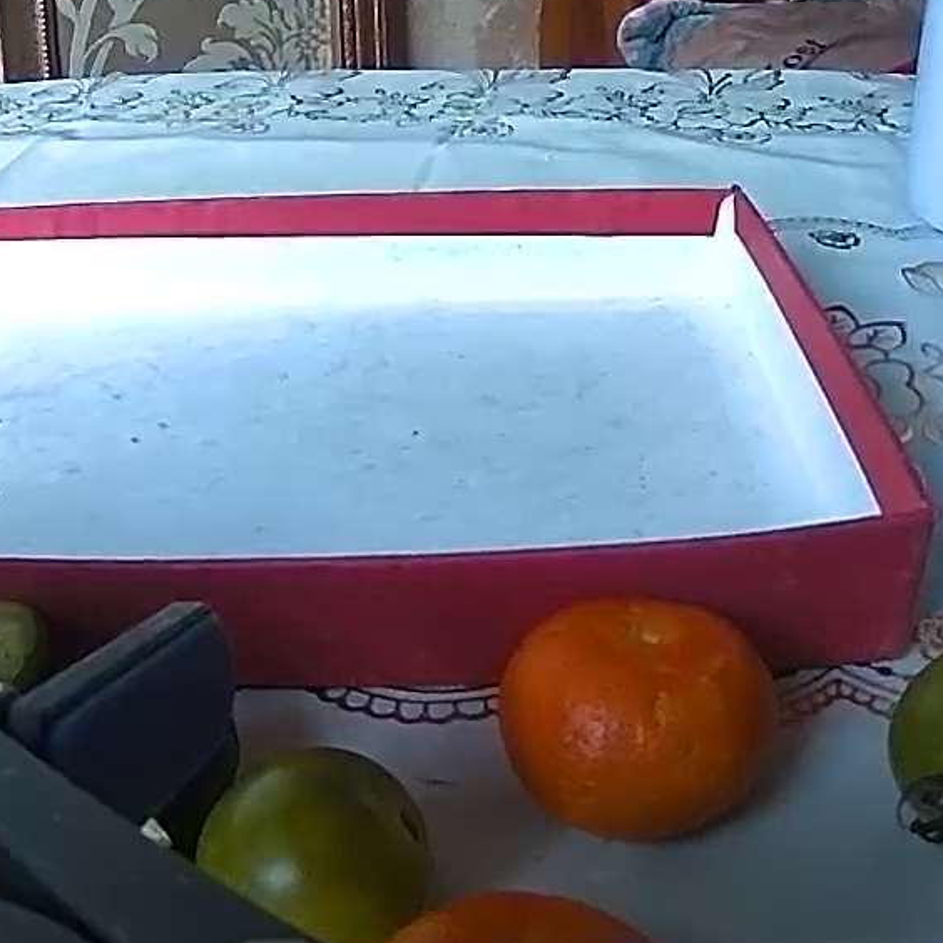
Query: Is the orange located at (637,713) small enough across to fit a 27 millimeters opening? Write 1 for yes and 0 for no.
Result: 0
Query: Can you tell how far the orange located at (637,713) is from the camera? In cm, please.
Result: About 18.2 centimeters
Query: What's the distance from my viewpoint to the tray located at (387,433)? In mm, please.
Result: About 308 millimeters
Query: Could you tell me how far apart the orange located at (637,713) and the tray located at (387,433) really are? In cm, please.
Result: About 14.4 centimeters
